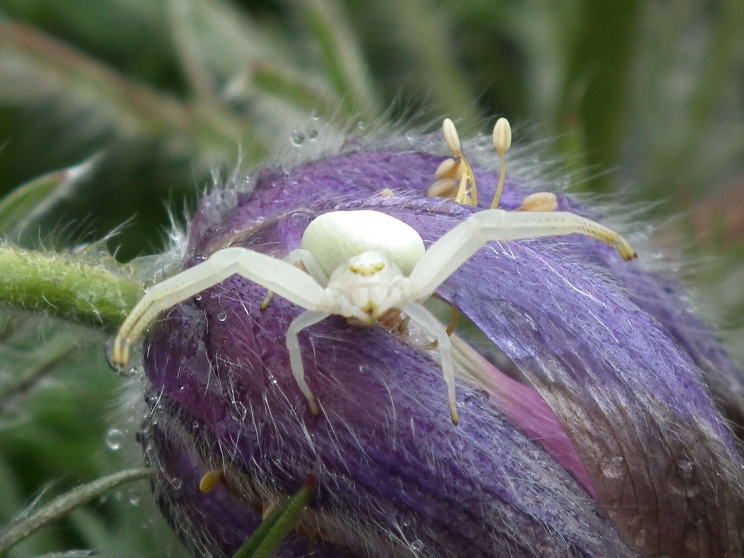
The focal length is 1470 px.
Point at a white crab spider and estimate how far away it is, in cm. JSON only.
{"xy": [361, 273], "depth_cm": 5.6}
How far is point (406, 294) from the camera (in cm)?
5.6
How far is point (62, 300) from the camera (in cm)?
6.2
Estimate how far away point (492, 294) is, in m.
0.059
